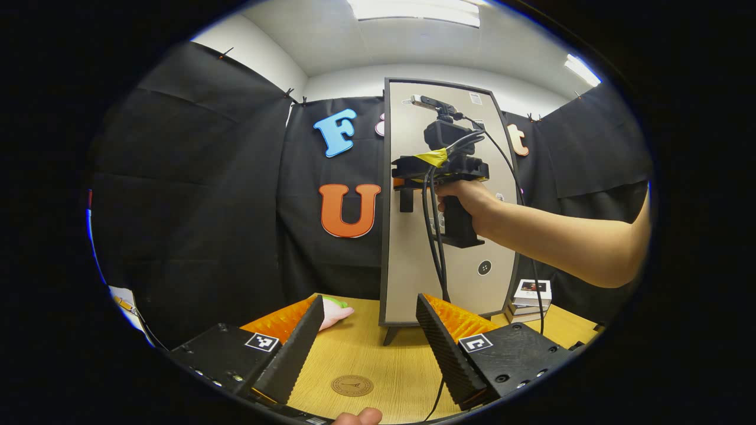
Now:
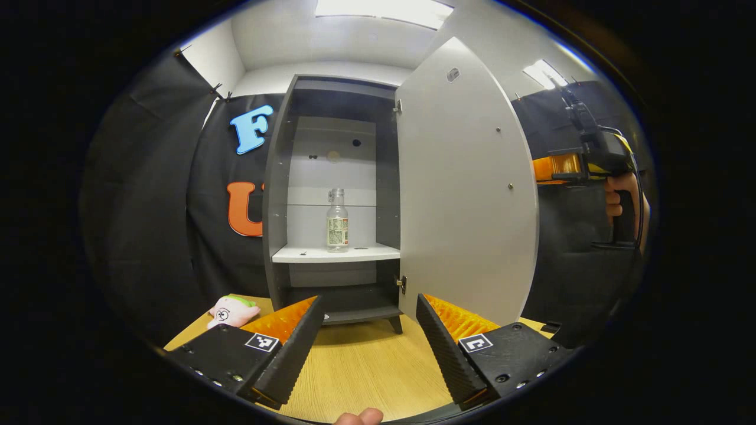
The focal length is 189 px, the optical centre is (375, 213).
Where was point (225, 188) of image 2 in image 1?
[317, 190]
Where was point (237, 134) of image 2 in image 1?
[323, 138]
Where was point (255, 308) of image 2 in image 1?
[349, 309]
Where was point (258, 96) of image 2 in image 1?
[336, 100]
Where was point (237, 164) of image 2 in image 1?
[328, 167]
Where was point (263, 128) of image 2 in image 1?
[350, 132]
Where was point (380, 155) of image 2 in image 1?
hidden
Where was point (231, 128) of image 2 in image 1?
[315, 132]
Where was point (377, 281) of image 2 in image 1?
hidden
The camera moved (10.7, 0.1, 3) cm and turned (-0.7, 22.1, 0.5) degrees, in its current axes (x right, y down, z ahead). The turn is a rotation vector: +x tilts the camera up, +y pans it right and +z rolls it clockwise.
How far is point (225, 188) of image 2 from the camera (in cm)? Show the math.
In image 1: (317, 190)
Lens distortion: too large to triangulate
Depth ~ 67.3 cm
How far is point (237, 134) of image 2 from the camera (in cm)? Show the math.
In image 1: (323, 138)
Lens distortion: too large to triangulate
Depth ~ 69.3 cm
